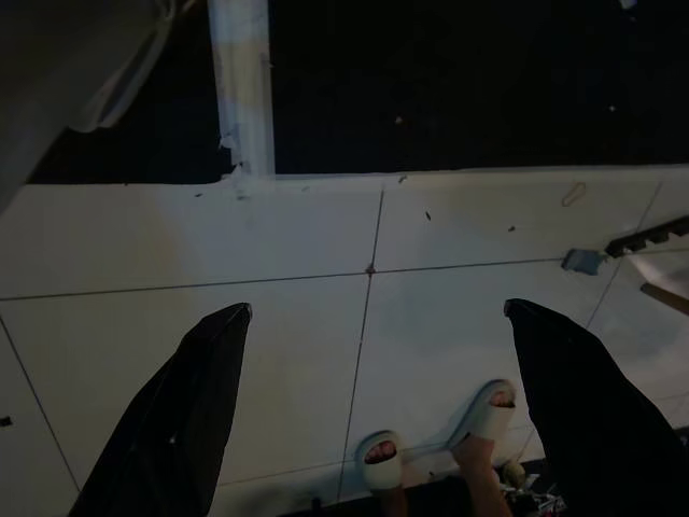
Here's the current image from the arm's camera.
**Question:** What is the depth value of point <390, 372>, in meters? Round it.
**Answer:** 0.86

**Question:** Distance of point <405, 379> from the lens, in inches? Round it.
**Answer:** 35

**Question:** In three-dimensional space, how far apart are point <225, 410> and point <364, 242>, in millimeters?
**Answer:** 606

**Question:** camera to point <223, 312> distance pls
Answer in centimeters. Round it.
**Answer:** 10

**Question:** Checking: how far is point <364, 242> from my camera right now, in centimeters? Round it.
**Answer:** 69

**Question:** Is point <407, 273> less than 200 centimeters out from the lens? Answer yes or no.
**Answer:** Yes.

